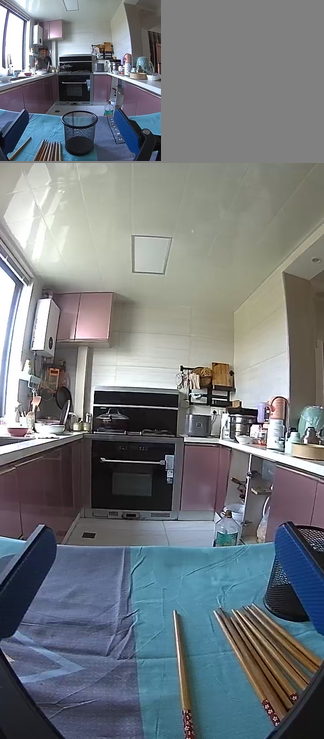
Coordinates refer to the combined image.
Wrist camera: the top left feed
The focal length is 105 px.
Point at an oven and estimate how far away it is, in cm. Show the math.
Pixel: (74, 87)
Opposite edges: (58, 88), (93, 89)
Span in pixels = sqrt((93 - 58)**2 + (89 - 88)**2) = 35 px
Physical span ~ 80.4 cm
Distance from the camera = focal length * physical span / span in pixels = 105 * 80.4 / 35 = 241.2 cm
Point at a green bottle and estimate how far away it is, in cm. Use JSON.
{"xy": [108, 110], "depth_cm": 166.7}
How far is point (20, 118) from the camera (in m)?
0.087
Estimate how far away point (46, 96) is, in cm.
193.1
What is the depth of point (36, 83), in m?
1.520
